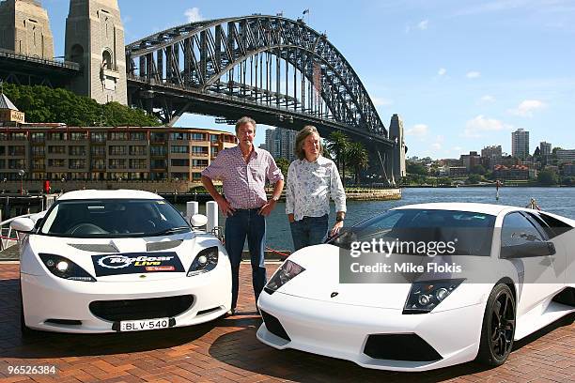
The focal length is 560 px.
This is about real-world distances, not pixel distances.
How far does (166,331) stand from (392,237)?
83.5 inches

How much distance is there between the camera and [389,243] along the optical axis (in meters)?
4.50

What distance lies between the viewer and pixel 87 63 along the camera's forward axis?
78688mm

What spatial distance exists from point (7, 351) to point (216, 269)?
1.71m

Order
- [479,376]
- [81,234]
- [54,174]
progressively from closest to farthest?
[479,376] < [81,234] < [54,174]

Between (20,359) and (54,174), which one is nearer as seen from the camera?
(20,359)

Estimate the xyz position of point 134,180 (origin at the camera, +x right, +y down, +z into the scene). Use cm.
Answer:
(-2045, -145, 7519)

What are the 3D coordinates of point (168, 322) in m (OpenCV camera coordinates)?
(-0.91, 1.01, 4.32)

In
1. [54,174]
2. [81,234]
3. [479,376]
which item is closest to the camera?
[479,376]

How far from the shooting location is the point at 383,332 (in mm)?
3512

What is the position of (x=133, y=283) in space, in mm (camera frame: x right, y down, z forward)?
(-1165, 695, 4258)

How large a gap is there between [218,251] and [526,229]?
2.67m

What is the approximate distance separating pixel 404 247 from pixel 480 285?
2.39 ft

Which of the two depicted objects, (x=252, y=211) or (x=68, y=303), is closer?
(x=68, y=303)

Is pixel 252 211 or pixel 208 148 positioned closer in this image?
pixel 252 211

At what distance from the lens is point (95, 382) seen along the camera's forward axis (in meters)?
3.65

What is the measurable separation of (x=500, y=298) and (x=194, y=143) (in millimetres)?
73781

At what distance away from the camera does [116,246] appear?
15.4 feet

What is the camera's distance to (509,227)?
4492mm

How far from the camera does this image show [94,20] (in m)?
79.0

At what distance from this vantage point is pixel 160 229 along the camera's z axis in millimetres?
5344

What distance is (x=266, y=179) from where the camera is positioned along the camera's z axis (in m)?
5.71

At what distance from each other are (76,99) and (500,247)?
81074 mm
